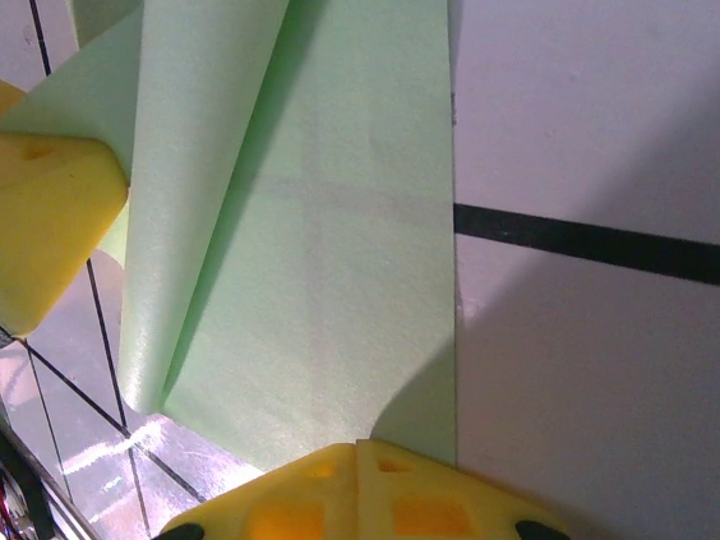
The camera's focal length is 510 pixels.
- Estimate how far from the lens the smooth tiled table located at (600, 112) is.
Options: 5.2 cm | 10.9 cm
- 5.2 cm
- What's the distance to point (539, 401) from the camera position?
Options: 10.2 cm | 6.6 cm
- 6.6 cm
- Point (345, 14) closer than 12 cm to the lens?
Options: Yes | No
- Yes
- For this photo, is point (7, 423) or point (165, 239) closer to the camera?
Options: point (165, 239) | point (7, 423)
- point (165, 239)
- Check whether the distance from the camera to point (176, 289) exceeds 20 cm.
Options: No | Yes
- No
- nearer the camera? point (202, 133) or point (146, 456)
Options: point (146, 456) | point (202, 133)
- point (202, 133)
